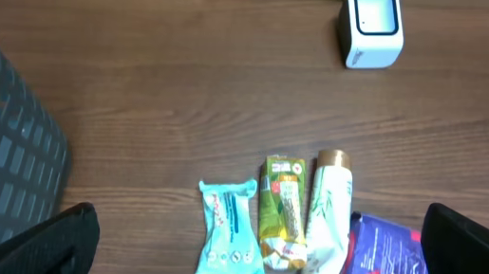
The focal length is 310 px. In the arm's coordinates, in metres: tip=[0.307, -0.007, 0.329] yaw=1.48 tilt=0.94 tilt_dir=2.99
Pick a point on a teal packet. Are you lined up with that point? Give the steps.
Teal packet: at (230, 243)
Spot straight below the gripper: (230, 259)
Error right in the picture ≈ -0.001 m
Error up in the picture ≈ 0.019 m
Picture right, in the arm's axes = (cos(yaw), sin(yaw)) = (cos(1.48), sin(1.48)) = (0.091, 0.996)
Picture up, in the arm's axes = (-sin(yaw), cos(yaw)) = (-0.996, 0.091)
Move = error right × picture right + error up × picture up = -0.001 × (0.091, 0.996) + 0.019 × (-0.996, 0.091) = (-0.019, 0.001) m
Target = tip + move = (0.307, -0.007) + (-0.019, 0.001) = (0.288, -0.006) m
Distance to move = √((-0.019)² + 0.001²) = 0.019 m
Lined up (within 0.02 m)? 0.019 < 0.02, so yes
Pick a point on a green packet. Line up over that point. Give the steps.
Green packet: at (281, 210)
Spot straight below the gripper: (230, 259)
Error right in the picture ≈ 0.061 m
Error up in the picture ≈ 0.056 m
Picture right, in the arm's axes = (cos(yaw), sin(yaw)) = (cos(1.48), sin(1.48)) = (0.091, 0.996)
Picture up, in the arm's axes = (-sin(yaw), cos(yaw)) = (-0.996, 0.091)
Move = error right × picture right + error up × picture up = 0.061 × (0.091, 0.996) + 0.056 × (-0.996, 0.091) = (-0.050, 0.066) m
Target = tip + move = (0.307, -0.007) + (-0.050, 0.066) = (0.257, 0.059) m
Distance to move = √((-0.050)² + 0.066²) = 0.083 m
Lined up to begin with (within 0.02 m)? 0.083 ≥ 0.02, so no
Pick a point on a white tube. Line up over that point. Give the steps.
White tube: at (327, 210)
Spot straight below the gripper: (230, 259)
Error right in the picture ≈ 0.118 m
Error up in the picture ≈ 0.057 m
Picture right, in the arm's axes = (cos(yaw), sin(yaw)) = (cos(1.48), sin(1.48)) = (0.091, 0.996)
Picture up, in the arm's axes = (-sin(yaw), cos(yaw)) = (-0.996, 0.091)
Move = error right × picture right + error up × picture up = 0.118 × (0.091, 0.996) + 0.057 × (-0.996, 0.091) = (-0.046, 0.123) m
Target = tip + move = (0.307, -0.007) + (-0.046, 0.123) = (0.261, 0.116) m
Distance to move = √((-0.046)² + 0.123²) = 0.131 m
Lined up to begin with (within 0.02 m)? 0.131 ≥ 0.02, so no
